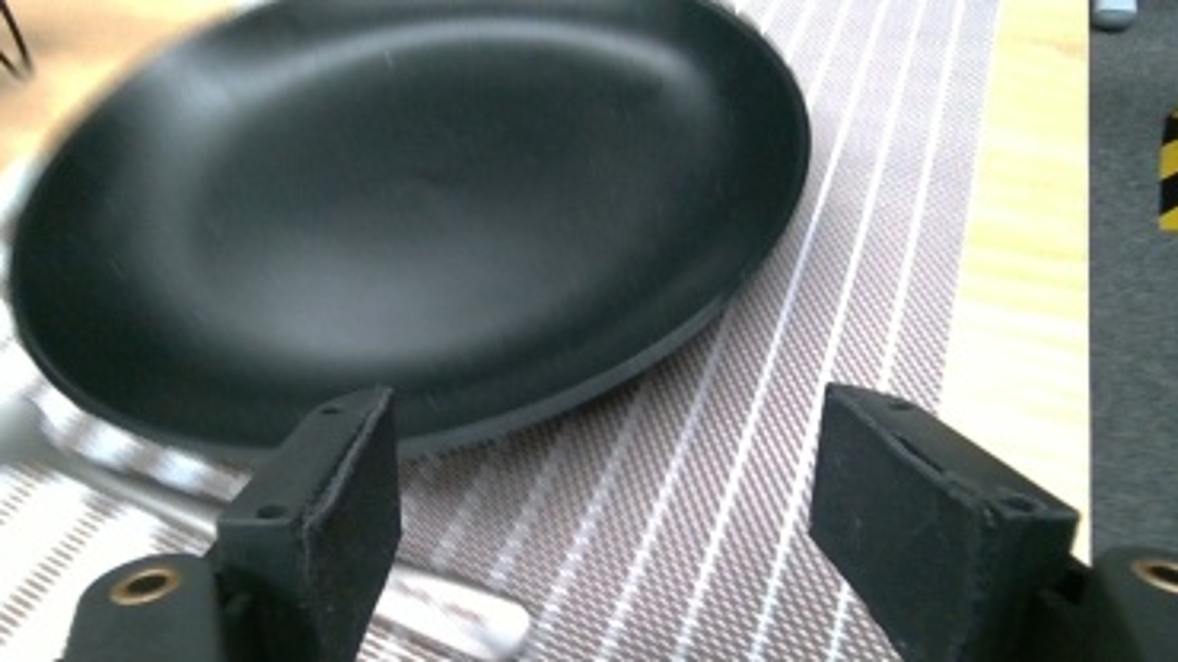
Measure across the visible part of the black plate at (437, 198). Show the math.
Actual size ≈ 19.3 cm
Opposite edges: (17, 230), (781, 230)
Size in pixels = 781 - 17 = 764 px
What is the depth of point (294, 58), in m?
0.243
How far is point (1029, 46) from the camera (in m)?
0.235
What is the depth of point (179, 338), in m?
0.180
